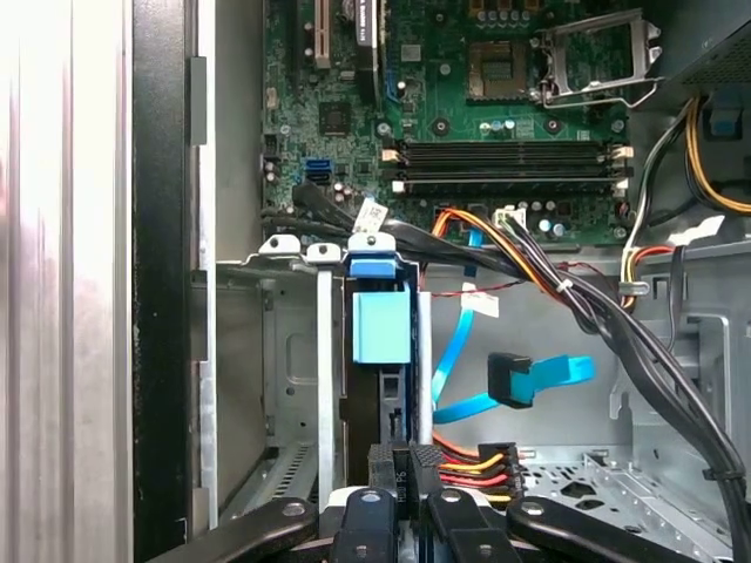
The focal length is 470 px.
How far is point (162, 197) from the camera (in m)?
0.157
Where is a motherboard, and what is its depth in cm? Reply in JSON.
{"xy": [405, 104], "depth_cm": 31.1}
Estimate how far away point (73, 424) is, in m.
0.334
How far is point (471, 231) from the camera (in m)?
0.277
